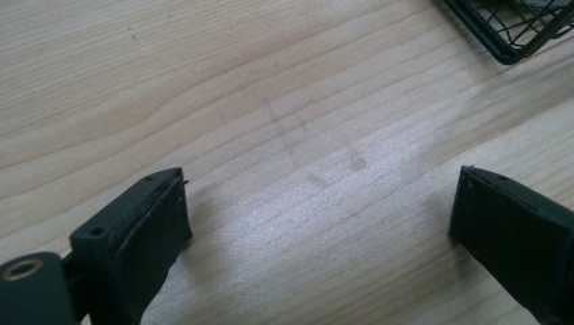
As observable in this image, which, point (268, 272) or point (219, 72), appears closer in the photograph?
point (268, 272)

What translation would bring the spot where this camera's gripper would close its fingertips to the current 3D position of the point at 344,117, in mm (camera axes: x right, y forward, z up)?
(12, 1, 24)

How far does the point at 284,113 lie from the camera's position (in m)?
0.115

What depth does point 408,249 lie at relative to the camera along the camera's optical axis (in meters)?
0.096

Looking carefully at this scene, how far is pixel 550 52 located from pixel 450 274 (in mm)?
102

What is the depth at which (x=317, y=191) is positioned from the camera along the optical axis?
0.104 metres

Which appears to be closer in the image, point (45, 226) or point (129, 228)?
point (129, 228)

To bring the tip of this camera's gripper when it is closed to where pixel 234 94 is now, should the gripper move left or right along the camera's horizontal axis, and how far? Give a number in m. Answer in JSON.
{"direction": "left", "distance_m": 0.031}

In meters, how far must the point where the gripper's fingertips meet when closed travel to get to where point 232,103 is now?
0.044

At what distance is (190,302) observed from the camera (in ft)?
0.307

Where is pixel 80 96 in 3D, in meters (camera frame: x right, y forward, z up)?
(-0.086, 0.122, 0.027)

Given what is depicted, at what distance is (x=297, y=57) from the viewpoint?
124 mm

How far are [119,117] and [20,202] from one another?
46 millimetres

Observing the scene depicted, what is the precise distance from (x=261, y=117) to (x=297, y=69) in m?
0.026

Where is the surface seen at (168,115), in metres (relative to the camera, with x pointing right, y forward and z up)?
(-0.047, 0.117, 0.018)

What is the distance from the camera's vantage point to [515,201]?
0.066 meters

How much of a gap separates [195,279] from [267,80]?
3.13 inches

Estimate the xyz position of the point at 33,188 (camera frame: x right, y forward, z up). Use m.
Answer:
(-0.094, 0.108, -0.010)

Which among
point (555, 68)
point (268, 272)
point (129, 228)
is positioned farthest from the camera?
point (555, 68)

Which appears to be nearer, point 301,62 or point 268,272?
point 268,272

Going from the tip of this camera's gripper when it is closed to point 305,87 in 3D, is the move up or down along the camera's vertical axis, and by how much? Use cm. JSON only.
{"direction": "up", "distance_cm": 3.7}

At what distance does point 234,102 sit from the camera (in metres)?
0.118

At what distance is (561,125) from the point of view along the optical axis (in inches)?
4.29

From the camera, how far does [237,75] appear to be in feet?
0.401

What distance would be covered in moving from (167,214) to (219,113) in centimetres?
5.3

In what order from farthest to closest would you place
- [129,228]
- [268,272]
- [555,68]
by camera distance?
[555,68] > [268,272] > [129,228]

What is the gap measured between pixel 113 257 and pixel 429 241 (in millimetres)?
91
